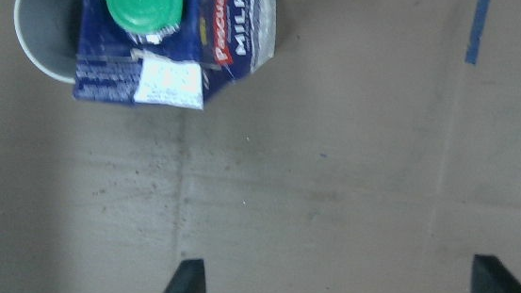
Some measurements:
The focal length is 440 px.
Check whether the cup seen at x=47, y=14 lies right of the TCP.
(A) No (B) Yes
A
From the tips of the fingers, how far forward along the approach axis is the cup seen at x=47, y=14?
(A) 7 inches (B) 4 inches (C) 17 inches (D) 11 inches
A
